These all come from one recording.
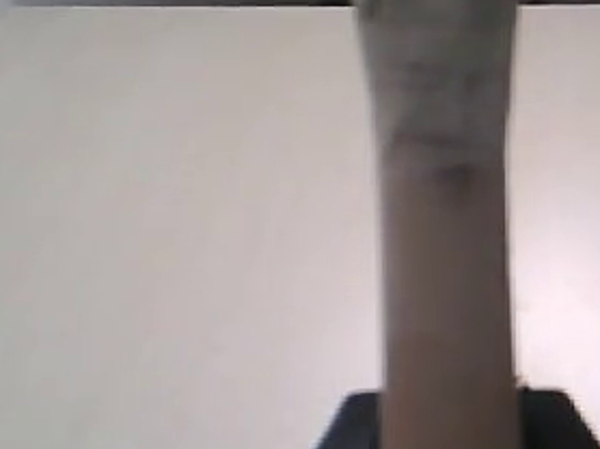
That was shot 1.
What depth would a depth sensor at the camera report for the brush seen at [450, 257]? about 9.0 cm
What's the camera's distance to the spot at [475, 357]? about 8.9 cm
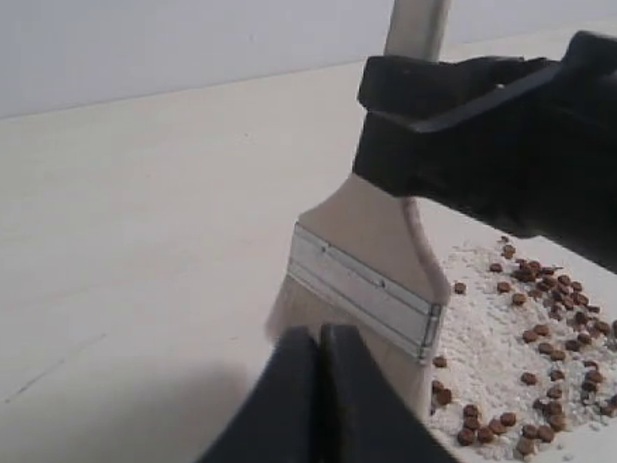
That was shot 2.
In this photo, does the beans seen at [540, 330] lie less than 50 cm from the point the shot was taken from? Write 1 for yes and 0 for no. 1
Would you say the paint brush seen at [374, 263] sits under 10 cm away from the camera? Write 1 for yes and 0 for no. 0
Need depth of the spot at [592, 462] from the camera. about 32.6 cm
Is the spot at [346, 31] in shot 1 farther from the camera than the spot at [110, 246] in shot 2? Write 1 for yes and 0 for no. 1
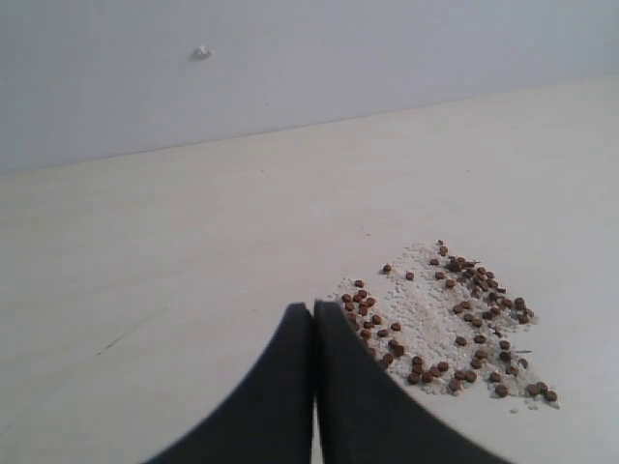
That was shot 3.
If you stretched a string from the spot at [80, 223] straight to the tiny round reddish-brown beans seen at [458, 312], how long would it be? about 39.9 cm
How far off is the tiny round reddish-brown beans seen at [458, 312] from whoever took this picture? about 38.7 cm
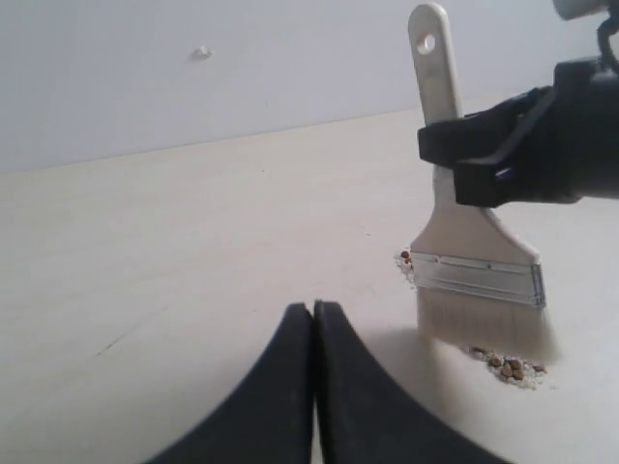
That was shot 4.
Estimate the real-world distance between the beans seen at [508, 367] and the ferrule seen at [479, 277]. about 11.7 cm
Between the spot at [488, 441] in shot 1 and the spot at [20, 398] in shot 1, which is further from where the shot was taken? the spot at [20, 398] in shot 1
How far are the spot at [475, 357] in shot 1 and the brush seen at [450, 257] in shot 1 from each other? about 0.9 cm
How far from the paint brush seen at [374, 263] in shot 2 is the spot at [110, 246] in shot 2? about 26.6 cm
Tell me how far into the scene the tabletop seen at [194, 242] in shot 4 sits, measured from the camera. about 48.7 cm
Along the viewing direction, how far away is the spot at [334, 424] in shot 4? about 7.0 cm
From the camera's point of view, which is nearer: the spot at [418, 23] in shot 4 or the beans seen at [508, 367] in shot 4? the spot at [418, 23] in shot 4
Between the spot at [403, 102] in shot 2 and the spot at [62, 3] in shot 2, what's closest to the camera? the spot at [403, 102] in shot 2
